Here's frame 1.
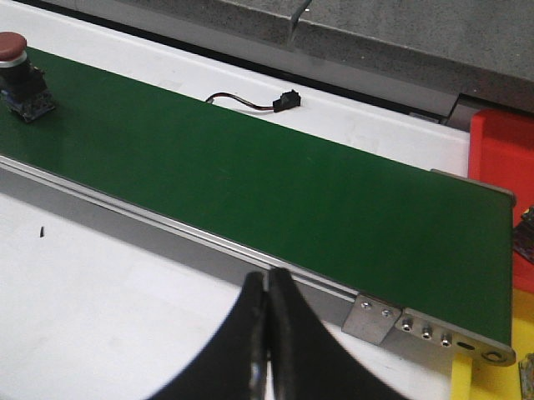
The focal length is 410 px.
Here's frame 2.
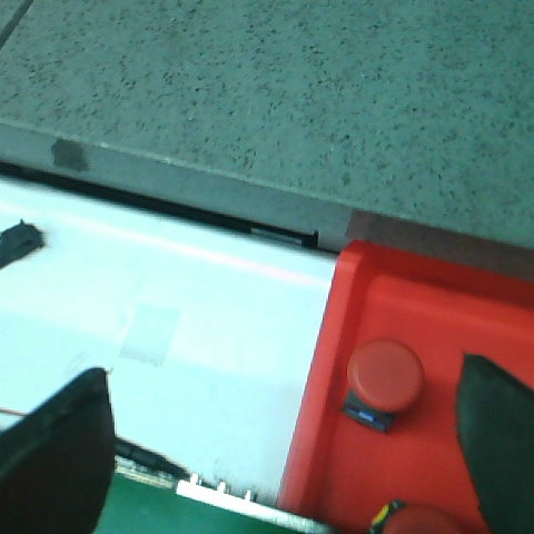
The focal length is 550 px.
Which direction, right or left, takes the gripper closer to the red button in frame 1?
left
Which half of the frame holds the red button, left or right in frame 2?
right
